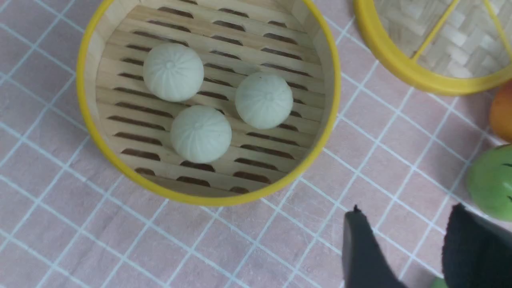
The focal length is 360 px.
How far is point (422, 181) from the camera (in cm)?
38.4
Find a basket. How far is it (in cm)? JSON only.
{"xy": [249, 36], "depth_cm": 34.4}
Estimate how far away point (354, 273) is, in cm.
8.4
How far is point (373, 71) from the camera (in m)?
0.39
